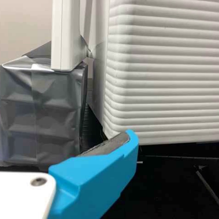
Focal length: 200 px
camera to the taped block at pixel x=39, y=114 distance pls
Use inches. 8.2 inches
I need to know: is the ribbed white cabinet at pixel x=171, y=68 over 10 inches from the camera? (yes/no) no
Give the range difference of point x=101, y=64 relative to point x=21, y=88. Use inches. 1.2 inches
Is point x=134, y=123 more than 3 inches from where the picture was taken? (yes/no) yes
Give me the direct distance from point x=116, y=52 to the ribbed white cabinet at pixel x=171, y=68. Use inches. 2.1 inches
What's the range from the camera to point x=144, y=101? Use inches. 7.6 inches
How far away does point x=116, y=52 sit from the point where this was shot? Use inches. 7.1 inches
I want to know how far point x=189, y=118 is from the camera. Use inches. 8.1 inches
